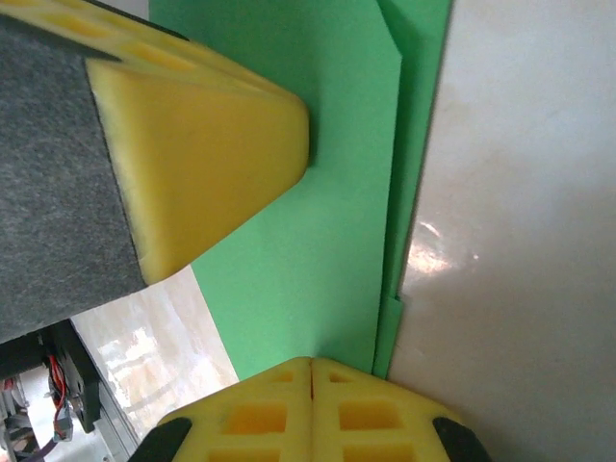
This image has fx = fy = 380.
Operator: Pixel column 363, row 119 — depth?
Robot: approximately 0.069 metres
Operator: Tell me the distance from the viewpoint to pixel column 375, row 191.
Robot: approximately 0.071 metres
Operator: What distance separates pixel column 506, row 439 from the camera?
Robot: approximately 0.063 metres
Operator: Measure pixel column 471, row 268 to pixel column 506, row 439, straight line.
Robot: approximately 0.030 metres
